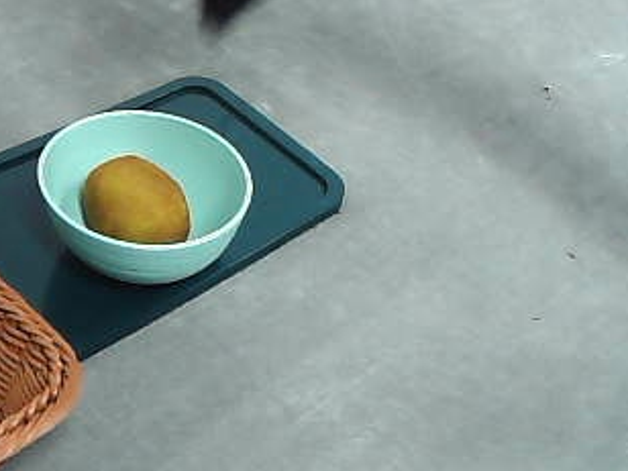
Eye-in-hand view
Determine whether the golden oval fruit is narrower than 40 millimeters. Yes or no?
no

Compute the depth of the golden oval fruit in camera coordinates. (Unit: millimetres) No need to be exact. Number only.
529

